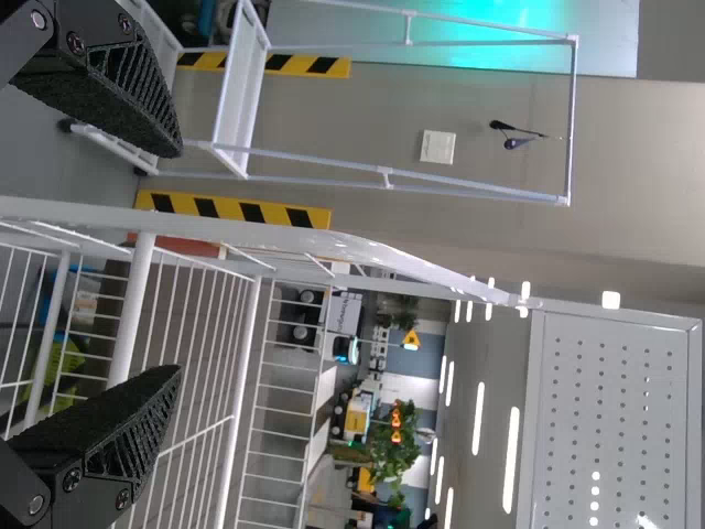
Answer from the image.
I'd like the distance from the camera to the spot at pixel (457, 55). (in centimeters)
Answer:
164.9 cm
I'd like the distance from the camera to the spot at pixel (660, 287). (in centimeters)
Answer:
184.0 cm
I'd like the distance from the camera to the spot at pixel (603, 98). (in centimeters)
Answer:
156.8 cm
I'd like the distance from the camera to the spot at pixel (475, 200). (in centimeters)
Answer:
155.9 cm
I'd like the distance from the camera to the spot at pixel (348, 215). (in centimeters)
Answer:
160.6 cm
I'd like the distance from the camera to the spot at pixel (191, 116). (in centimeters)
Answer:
173.5 cm
